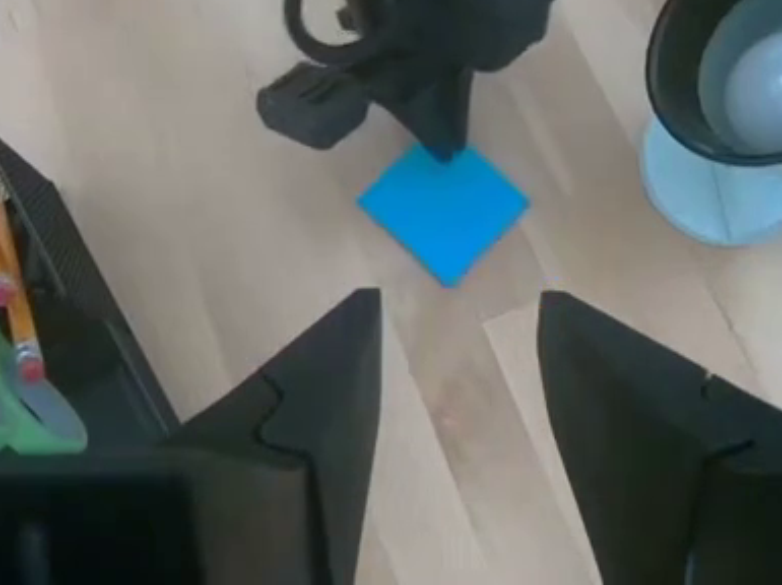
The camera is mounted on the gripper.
Input: Is the claw left of the orange pencil at column 31, row 368?
[A] No [B] Yes
Output: A
Input: which way do i move the gripper sideways to line up with the black organizer at column 98, row 370?
[A] right [B] left
Output: B
Input: In comparison to the orange pencil at column 31, row 368, how is the black organizer at column 98, row 370 placed relative to the camera: closer or farther?
[A] farther [B] closer
Output: A
